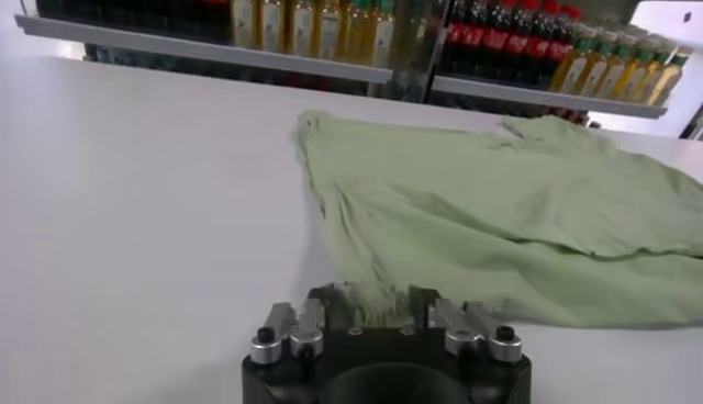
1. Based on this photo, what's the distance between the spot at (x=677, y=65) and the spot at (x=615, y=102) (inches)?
8.3
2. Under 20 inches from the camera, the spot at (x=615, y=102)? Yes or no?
No
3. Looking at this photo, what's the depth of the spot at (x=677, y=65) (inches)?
43.5
